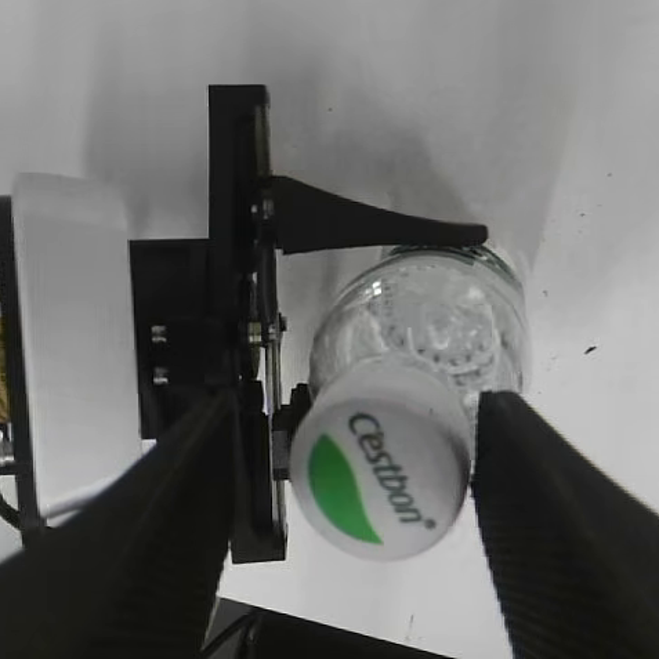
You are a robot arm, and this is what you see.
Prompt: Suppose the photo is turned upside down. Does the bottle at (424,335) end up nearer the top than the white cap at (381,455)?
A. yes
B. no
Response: B

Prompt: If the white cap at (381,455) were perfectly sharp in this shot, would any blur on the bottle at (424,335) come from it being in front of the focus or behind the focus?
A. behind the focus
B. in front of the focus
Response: A

